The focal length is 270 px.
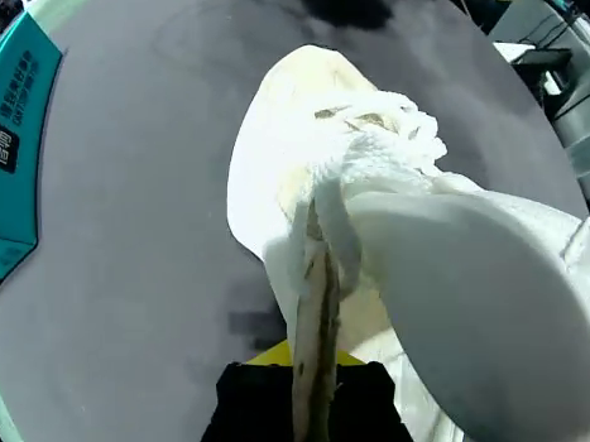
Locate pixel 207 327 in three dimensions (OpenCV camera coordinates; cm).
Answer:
(-6.5, 7.6, 17.7)

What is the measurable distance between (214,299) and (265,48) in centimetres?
23.2

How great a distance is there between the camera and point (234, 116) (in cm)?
20.9

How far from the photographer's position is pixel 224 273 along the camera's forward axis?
0.18m

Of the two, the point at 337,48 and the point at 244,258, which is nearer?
the point at 244,258

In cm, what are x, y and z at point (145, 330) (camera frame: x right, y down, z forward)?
(-12.2, 8.4, 17.8)

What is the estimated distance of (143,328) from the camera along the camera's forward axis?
7.01 inches

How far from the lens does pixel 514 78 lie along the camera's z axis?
8.44 inches

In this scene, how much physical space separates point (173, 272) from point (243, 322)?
0.07 meters

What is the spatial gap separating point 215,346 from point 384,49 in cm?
30.7

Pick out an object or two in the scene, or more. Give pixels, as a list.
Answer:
- tongue (316,306)

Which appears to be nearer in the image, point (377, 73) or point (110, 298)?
point (110, 298)

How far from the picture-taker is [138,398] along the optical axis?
0.17 meters

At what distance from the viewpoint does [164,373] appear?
0.17 metres

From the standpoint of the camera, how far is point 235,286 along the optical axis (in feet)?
0.60

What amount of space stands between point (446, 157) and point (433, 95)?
0.219 ft

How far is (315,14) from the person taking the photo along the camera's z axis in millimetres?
235

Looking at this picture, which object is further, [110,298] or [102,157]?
[102,157]
